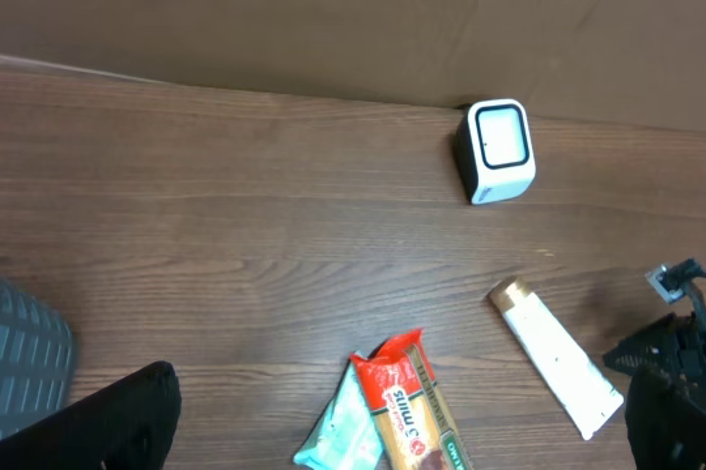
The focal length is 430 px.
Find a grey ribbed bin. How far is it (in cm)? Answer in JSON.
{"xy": [24, 337], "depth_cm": 35.2}
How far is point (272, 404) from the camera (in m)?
0.474
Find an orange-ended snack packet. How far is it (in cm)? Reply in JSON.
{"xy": [408, 405], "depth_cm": 45.5}
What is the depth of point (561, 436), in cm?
52.6
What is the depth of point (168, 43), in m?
0.539
